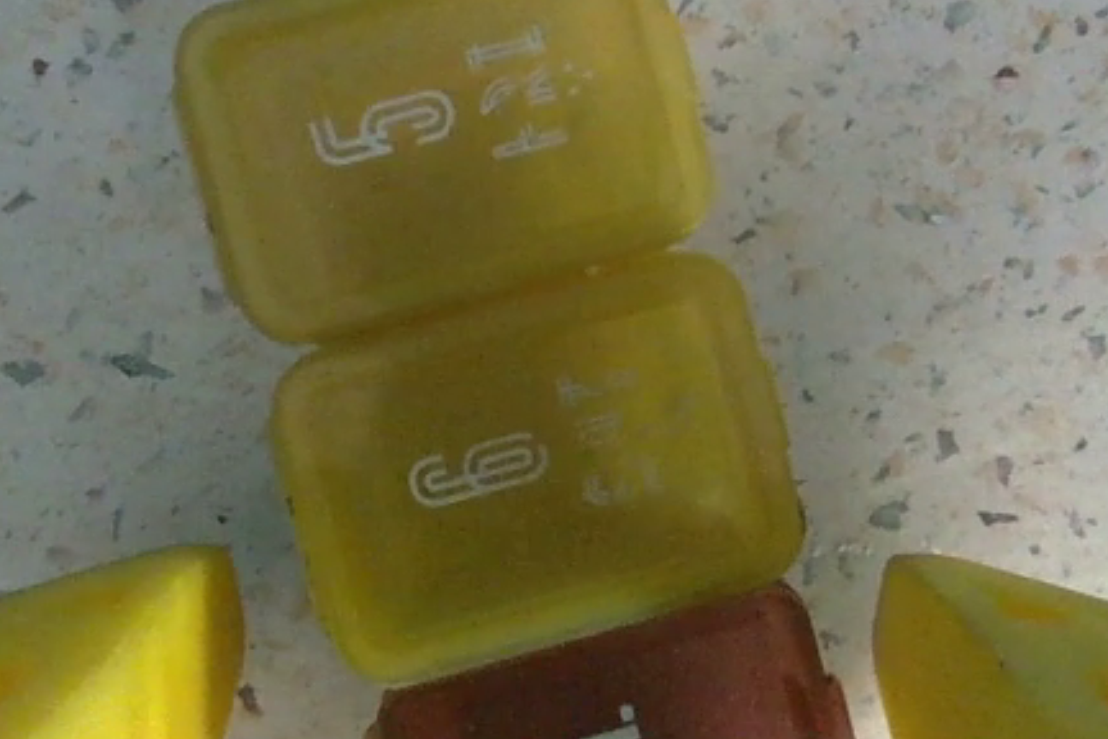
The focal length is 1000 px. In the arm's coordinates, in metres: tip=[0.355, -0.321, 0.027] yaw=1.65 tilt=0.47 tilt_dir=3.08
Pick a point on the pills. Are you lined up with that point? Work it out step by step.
Pills: at (516, 473)
Going straight down, the gripper lands at: (554, 604)
Gap right in the picture ≈ -0.004 m
Gap up in the picture ≈ 0.015 m
Picture right, in the arm's axes = (cos(yaw), sin(yaw)) = (cos(1.65), sin(1.65)) = (-0.079, 0.997)
Picture up, in the arm's axes = (-sin(yaw), cos(yaw)) = (-0.997, -0.079)
Move = gap right × picture right + gap up × picture up = -0.004 × (-0.079, 0.997) + 0.015 × (-0.997, -0.079) = (-0.015, -0.005) m
New position = tip + move = (0.355, -0.321) + (-0.015, -0.005) = (0.340, -0.326) m
Length of the move = √((-0.015)² + (-0.005)²) = 0.016 m
Lined up (within 0.02 m)? 0.016 < 0.02, so yes
